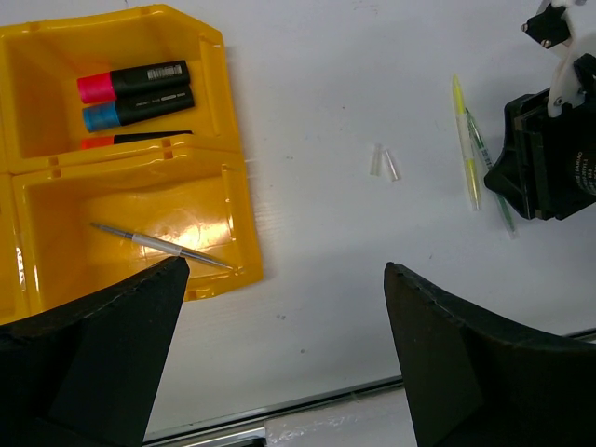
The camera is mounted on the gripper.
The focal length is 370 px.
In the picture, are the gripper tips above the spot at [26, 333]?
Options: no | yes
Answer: yes
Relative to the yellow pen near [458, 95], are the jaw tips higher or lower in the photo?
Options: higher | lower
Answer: lower
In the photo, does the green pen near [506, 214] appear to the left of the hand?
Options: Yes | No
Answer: No
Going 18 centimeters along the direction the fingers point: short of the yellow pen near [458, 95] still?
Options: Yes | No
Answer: Yes
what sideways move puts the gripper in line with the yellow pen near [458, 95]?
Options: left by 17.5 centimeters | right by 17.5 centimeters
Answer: right by 17.5 centimeters
